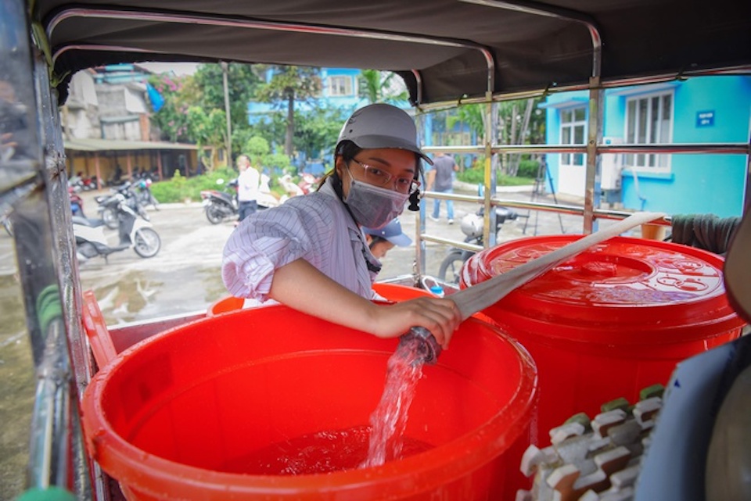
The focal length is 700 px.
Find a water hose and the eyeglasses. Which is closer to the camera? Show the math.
Water hose: pixel (521, 277), depth ~ 140.3 cm
Eyeglasses: pixel (387, 179), depth ~ 177.9 cm
Compare the depths: 140.3 < 177.9
Closer to the camera: water hose
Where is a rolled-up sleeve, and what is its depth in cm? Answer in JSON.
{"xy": [264, 250], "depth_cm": 141.6}
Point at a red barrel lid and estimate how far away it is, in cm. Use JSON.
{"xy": [610, 287], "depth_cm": 142.0}
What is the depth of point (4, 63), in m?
0.789
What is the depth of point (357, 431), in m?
1.578
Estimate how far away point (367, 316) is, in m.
1.324
